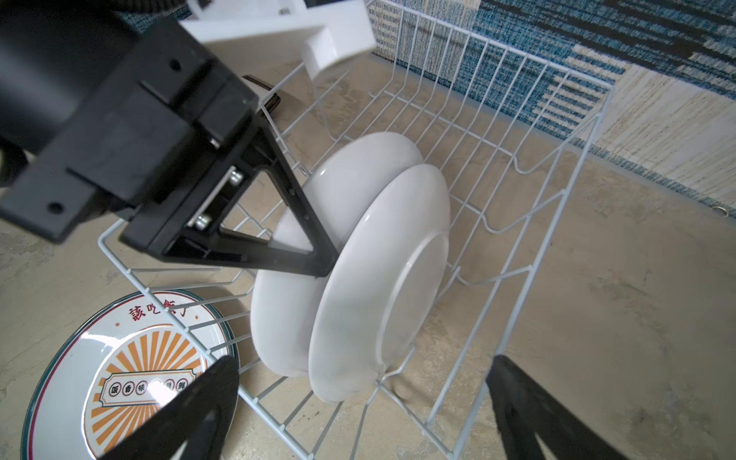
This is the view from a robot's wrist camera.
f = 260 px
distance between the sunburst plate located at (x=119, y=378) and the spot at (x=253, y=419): 6.2 inches.
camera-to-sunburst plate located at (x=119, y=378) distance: 11.2 inches.
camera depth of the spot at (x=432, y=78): 19.6 inches.
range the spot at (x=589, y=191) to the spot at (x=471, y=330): 10.5 inches.
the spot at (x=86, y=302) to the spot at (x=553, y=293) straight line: 23.0 inches.
